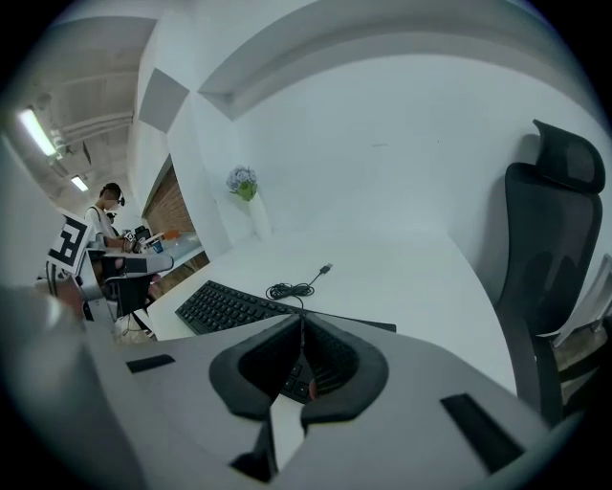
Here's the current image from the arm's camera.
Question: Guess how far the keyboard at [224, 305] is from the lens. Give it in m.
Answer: It's about 0.264 meters away.

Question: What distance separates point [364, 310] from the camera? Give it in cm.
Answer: About 21.7 centimeters.

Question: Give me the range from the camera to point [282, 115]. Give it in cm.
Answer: 42.0 centimeters, roughly.

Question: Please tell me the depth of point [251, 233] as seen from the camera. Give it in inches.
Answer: The camera is 26.7 inches from point [251, 233].

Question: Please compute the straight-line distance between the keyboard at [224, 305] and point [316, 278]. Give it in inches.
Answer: Estimated: 8.2 inches.

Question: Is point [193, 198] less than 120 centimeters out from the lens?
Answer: yes

